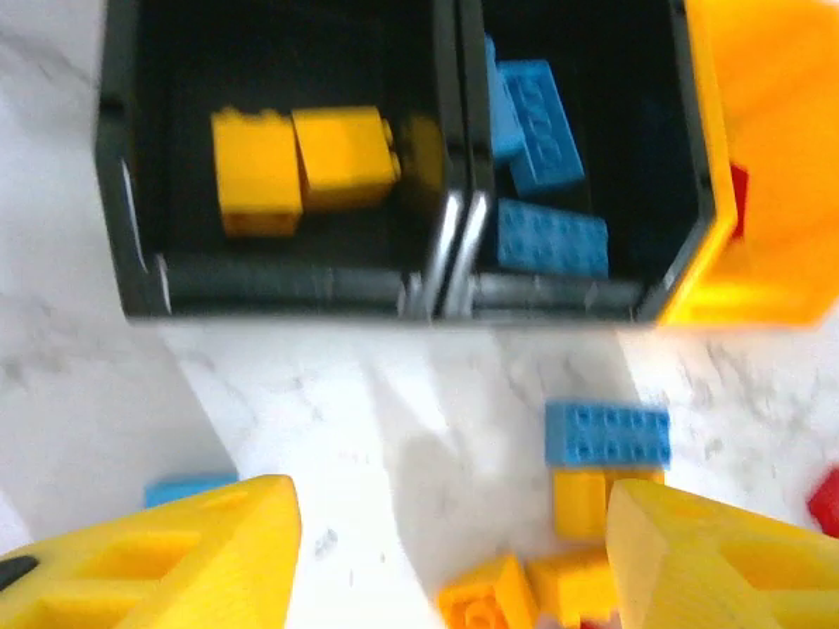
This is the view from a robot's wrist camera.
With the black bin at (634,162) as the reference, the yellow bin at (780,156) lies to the right in the picture.
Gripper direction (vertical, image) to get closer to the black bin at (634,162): up.
